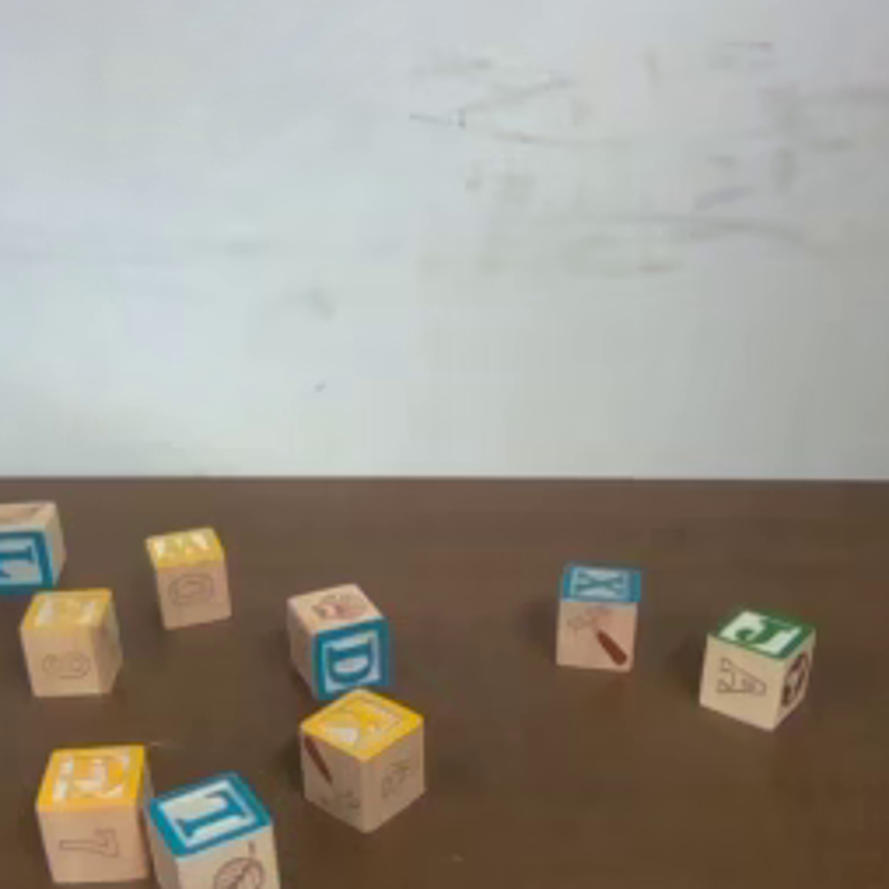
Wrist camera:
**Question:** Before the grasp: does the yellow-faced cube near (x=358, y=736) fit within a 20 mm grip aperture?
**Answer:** no

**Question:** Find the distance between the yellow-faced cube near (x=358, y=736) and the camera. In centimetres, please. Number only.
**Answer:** 36.9

